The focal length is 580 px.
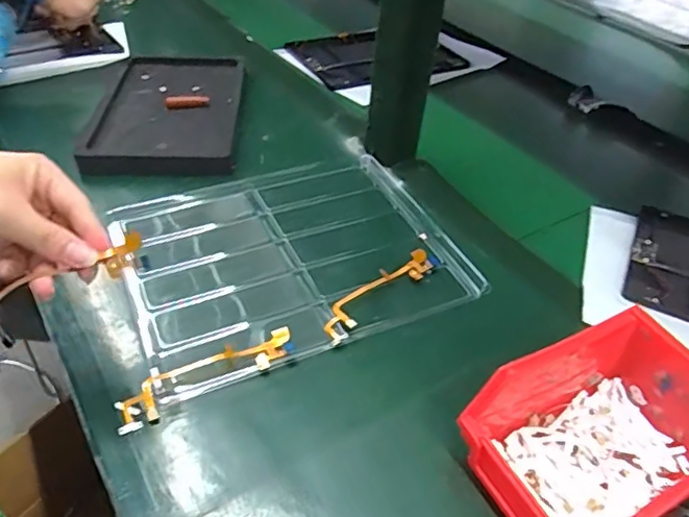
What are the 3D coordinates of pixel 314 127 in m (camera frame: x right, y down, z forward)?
(-0.035, -0.153, 0.679)

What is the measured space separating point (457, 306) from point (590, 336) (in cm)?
12.5

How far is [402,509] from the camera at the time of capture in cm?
34.9

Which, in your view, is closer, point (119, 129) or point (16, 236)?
point (16, 236)

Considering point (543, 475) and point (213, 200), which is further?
point (213, 200)

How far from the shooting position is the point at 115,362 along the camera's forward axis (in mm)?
418

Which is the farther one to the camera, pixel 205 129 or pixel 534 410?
pixel 205 129

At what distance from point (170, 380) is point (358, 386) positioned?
0.429ft

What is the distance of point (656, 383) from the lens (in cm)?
38.0

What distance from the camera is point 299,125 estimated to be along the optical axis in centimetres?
68.4

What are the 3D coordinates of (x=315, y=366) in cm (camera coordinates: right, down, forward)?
(-2.1, 7.9, 42.4)

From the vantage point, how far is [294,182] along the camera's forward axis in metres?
0.588

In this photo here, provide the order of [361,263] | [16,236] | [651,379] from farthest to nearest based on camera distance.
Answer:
1. [361,263]
2. [651,379]
3. [16,236]

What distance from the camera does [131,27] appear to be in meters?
0.943

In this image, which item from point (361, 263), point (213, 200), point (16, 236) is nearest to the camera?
point (16, 236)

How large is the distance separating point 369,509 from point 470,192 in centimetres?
35.8

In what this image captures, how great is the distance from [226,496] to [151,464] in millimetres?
52

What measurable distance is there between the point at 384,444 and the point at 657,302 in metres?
0.286

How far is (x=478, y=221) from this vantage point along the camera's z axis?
0.573m

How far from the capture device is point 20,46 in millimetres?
802

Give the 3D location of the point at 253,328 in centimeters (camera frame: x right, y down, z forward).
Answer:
(-6.9, 5.3, 44.1)

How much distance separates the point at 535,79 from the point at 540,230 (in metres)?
0.422

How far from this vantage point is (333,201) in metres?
0.575
